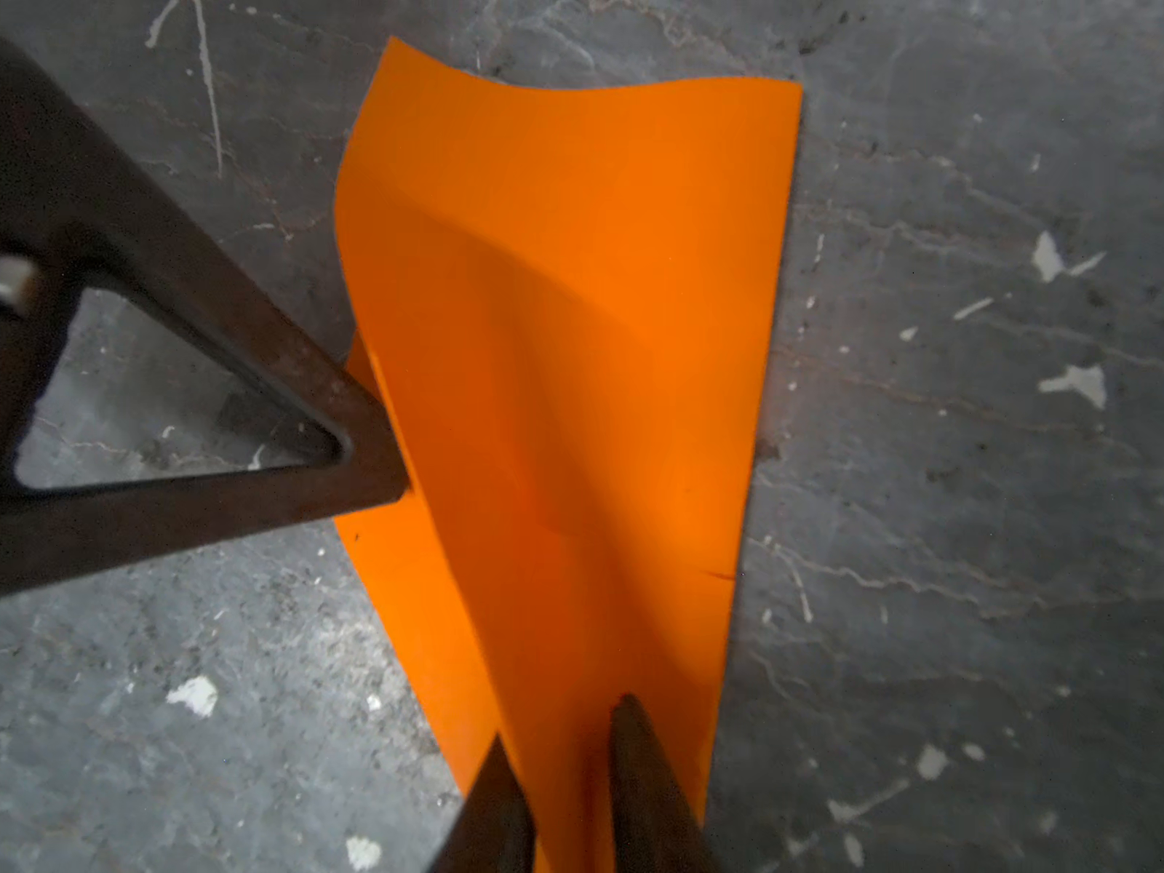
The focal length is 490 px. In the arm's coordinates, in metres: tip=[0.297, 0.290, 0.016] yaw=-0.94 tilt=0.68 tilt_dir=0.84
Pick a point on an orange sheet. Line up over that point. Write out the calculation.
Orange sheet: pixel (559, 231)
Where the gripper would land: (570, 717)
Offset right in the picture ≈ -0.002 m
Offset up in the picture ≈ 0.098 m
Picture right, in the arm's axes = (cos(yaw), sin(yaw)) = (cos(-0.94), sin(-0.94)) = (0.590, -0.808)
Picture up, in the arm's axes = (-sin(yaw), cos(yaw)) = (0.808, 0.590)
Move = offset right · picture right + offset up · picture up = -0.002 · (0.590, -0.808) + 0.098 · (0.808, 0.590) = (0.078, 0.059) m
Target = tip + move = (0.297, 0.290) + (0.078, 0.059) = (0.375, 0.349) m
Distance to move = √(0.078² + 0.059²) = 0.098 m
Lined up before the move (within 0.02 m)? 0.098 ≥ 0.02, so no
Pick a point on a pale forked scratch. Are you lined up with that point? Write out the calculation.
Pale forked scratch: pixel (206, 62)
Where the gripper would land: (570, 717)
Offset right in the picture ≈ -0.108 m
Offset up in the picture ≈ 0.163 m
Picture right, in the arm's axes = (cos(yaw), sin(yaw)) = (cos(-0.94), sin(-0.94)) = (0.590, -0.808)
Picture up, in the arm's axes = (-sin(yaw), cos(yaw)) = (0.808, 0.590)
Move = offset right · picture right + offset up · picture up = -0.108 · (0.590, -0.808) + 0.163 · (0.808, 0.590) = (0.068, 0.183) m
Target = tip + move = (0.297, 0.290) + (0.068, 0.183) = (0.365, 0.473) m
Distance to move = √(0.068² + 0.183²) = 0.195 m
Lined up (within 0.02 m)? 0.195 ≥ 0.02, so no
